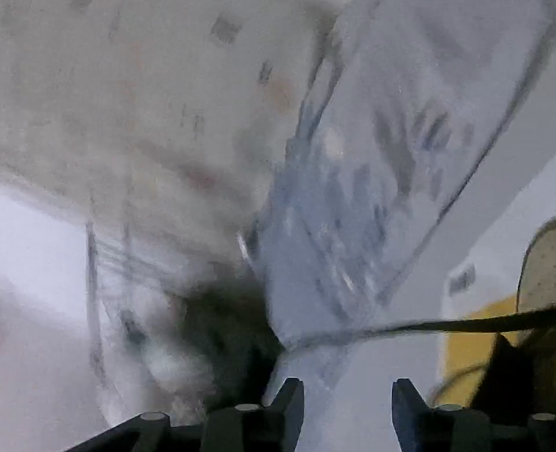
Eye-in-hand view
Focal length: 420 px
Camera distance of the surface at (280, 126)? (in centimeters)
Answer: 141.8 cm.
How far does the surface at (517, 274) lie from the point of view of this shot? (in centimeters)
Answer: 28.4 cm.
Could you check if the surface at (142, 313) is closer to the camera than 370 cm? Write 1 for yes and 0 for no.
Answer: 1
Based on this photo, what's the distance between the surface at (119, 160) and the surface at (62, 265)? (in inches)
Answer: 34.2 in.
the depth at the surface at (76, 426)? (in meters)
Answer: 2.035 m.
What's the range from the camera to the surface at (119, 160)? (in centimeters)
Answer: 166.9 cm.
